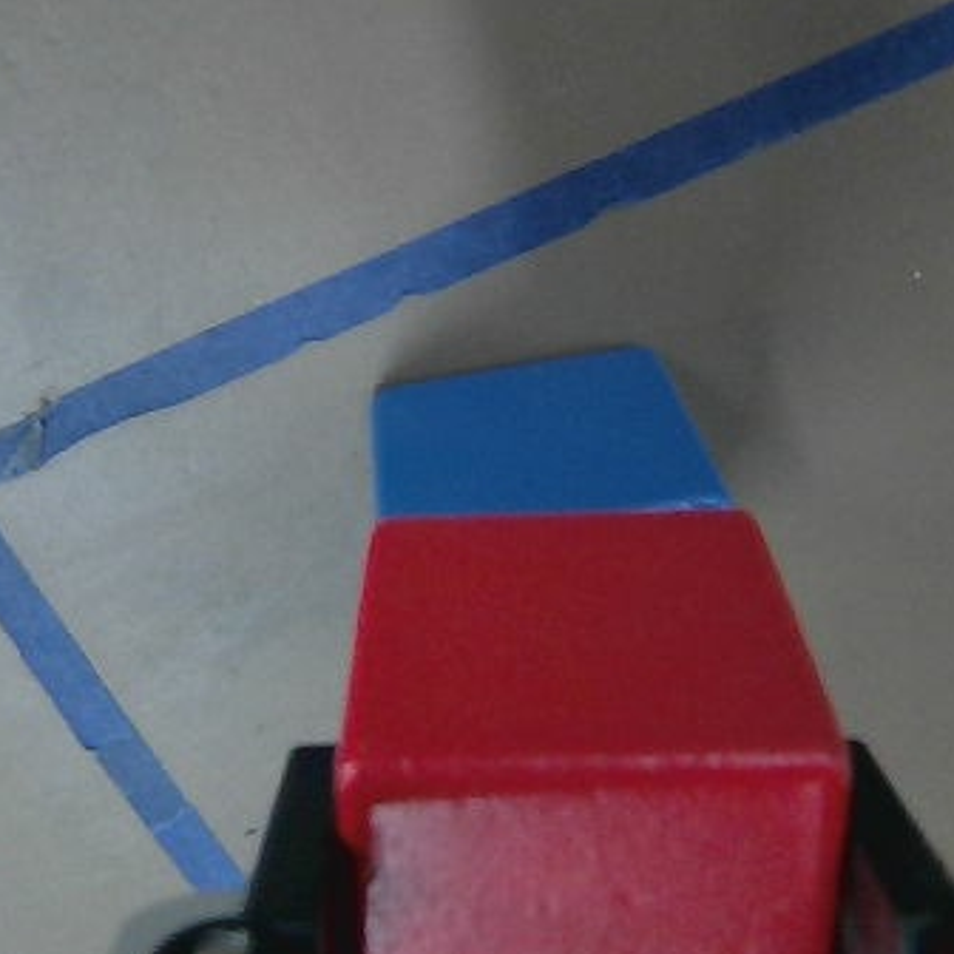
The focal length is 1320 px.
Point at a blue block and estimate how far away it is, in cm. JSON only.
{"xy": [574, 435], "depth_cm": 20.0}
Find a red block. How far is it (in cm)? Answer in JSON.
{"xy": [594, 776], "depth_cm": 13.0}
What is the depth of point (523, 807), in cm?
13.1
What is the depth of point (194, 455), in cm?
22.3
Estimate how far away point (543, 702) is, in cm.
13.7
